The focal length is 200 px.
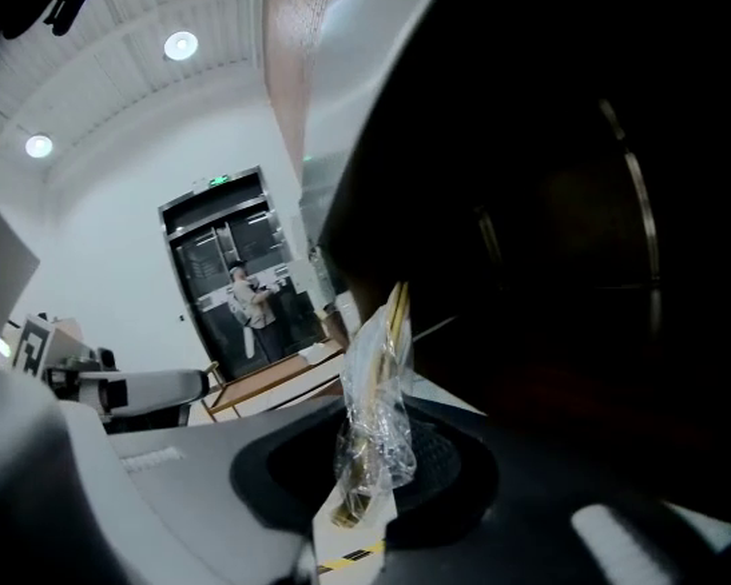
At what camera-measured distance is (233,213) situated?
2794 mm

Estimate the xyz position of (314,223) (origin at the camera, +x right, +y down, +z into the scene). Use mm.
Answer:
(-71, -96, 271)

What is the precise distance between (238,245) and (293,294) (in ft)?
3.994

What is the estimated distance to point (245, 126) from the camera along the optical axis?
105.98 inches

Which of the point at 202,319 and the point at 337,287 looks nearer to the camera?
the point at 337,287

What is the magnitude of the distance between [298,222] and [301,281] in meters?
0.717

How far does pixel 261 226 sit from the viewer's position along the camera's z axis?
3060 mm

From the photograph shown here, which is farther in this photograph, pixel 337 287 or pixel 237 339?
pixel 237 339

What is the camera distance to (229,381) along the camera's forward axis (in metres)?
2.899

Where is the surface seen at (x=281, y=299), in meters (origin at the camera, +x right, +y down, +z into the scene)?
(-1.357, 0.115, 3.130)

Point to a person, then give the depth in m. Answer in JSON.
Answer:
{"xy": [251, 307], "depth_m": 2.921}

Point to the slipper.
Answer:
(372, 406)

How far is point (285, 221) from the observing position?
3.044 metres

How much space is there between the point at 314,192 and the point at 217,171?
387.2 cm

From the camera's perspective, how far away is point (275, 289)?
314.1cm

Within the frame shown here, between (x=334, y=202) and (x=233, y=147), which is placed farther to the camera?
(x=233, y=147)

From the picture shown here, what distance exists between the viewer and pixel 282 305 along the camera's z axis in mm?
3138

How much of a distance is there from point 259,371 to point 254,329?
2411 millimetres

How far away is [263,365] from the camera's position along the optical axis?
3.085 metres
